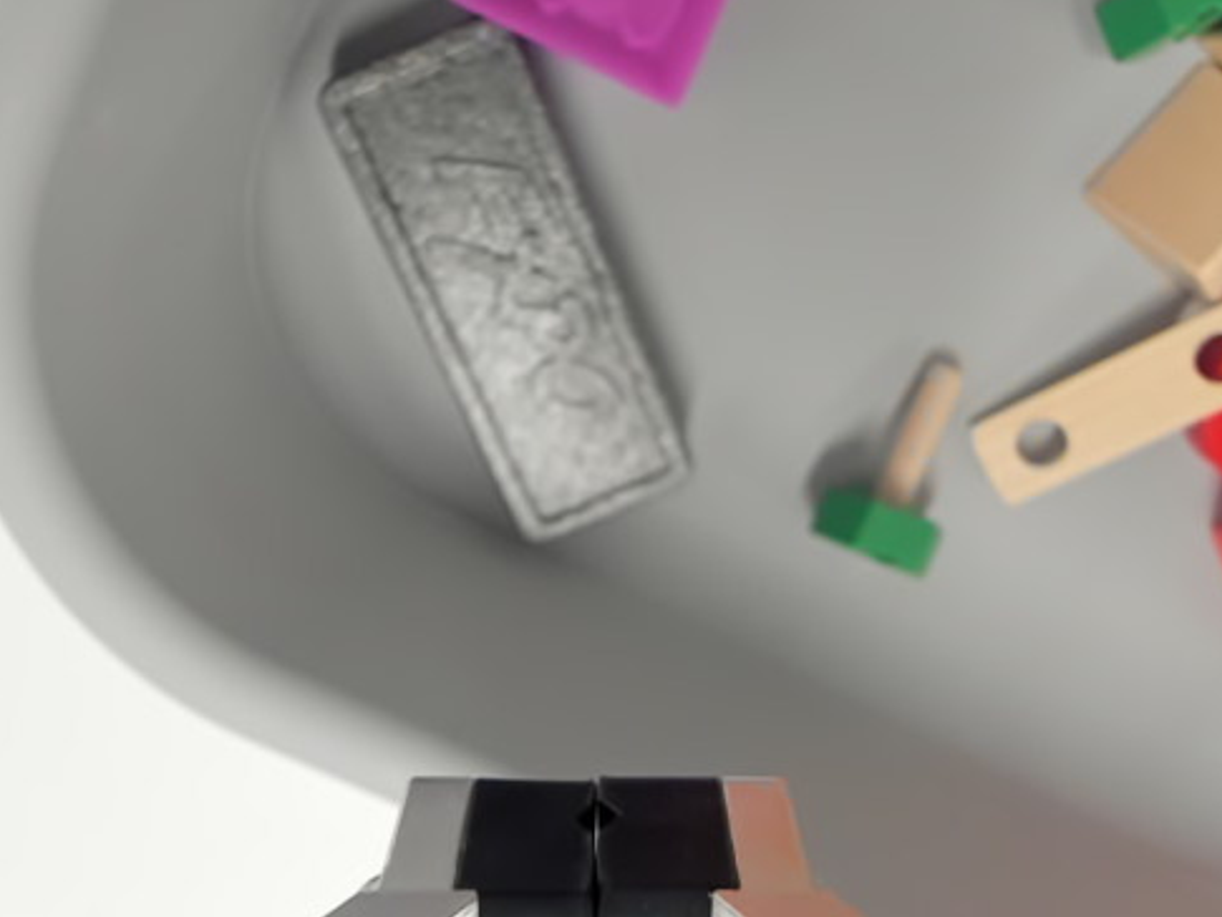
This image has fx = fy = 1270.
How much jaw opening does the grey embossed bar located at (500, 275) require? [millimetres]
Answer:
49 millimetres
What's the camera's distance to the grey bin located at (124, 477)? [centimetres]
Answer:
25.8 centimetres
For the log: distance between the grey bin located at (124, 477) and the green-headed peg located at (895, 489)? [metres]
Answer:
0.198 metres
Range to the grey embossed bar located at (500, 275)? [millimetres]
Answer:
318 millimetres
